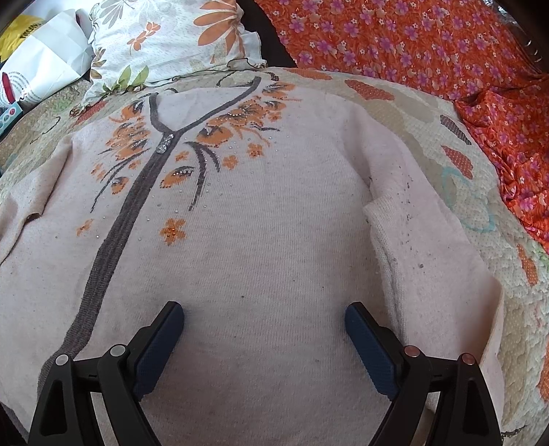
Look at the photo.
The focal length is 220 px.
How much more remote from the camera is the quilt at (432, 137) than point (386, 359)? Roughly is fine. 0.18 m
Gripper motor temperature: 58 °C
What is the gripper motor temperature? The gripper motor temperature is 58 °C.
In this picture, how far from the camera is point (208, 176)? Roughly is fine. 0.16 m
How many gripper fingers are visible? Two gripper fingers are visible.
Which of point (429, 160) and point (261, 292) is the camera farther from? Point (429, 160)
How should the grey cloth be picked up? Pinch a raised fold gently and lift slowly so the fabric doesn't snag or pull up what's underneath.
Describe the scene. A grey cloth with a dark trim and an orange floral print is spread over a pale patterned cover. A white pillow with a leaf and flower print lies behind it, and red patterned fabric is at the upper right. A dark gripper reaches in from the bottom.
